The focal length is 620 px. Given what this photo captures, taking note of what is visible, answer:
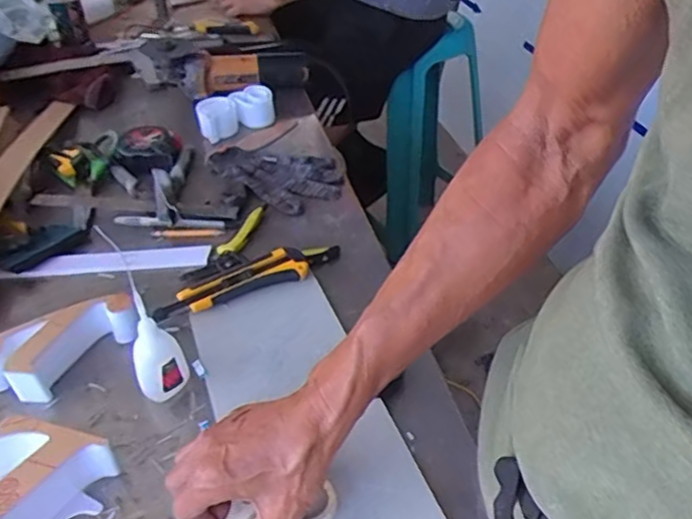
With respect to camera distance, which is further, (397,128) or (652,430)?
(397,128)

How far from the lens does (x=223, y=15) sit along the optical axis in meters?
1.390

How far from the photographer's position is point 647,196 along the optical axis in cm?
27.8

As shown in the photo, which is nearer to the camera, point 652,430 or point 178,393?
point 652,430

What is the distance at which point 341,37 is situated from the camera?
4.335 ft

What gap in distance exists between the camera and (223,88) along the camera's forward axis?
3.562 feet

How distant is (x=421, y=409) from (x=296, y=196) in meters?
0.379

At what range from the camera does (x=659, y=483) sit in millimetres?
233

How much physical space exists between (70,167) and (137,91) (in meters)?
0.332

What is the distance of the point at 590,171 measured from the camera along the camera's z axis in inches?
15.68

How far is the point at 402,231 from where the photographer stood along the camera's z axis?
1.828 meters

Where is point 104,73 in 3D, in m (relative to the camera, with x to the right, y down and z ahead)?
(-0.429, -0.330, 1.119)

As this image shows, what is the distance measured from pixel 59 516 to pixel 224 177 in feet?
1.575

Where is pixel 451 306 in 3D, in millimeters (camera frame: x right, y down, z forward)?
(69, 31, 407)

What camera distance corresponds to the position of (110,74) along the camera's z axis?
1.114 m

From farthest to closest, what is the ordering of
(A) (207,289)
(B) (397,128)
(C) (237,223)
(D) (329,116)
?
(B) (397,128) > (D) (329,116) > (C) (237,223) > (A) (207,289)

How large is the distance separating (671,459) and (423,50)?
138.7cm

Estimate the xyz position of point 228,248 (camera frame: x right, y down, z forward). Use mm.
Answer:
(-134, -12, 718)

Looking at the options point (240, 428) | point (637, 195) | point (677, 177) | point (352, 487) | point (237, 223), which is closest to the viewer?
point (677, 177)

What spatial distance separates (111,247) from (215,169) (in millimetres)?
193

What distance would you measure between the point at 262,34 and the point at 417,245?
99.6cm

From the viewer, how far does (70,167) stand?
2.759ft

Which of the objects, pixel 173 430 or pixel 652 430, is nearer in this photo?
pixel 652 430
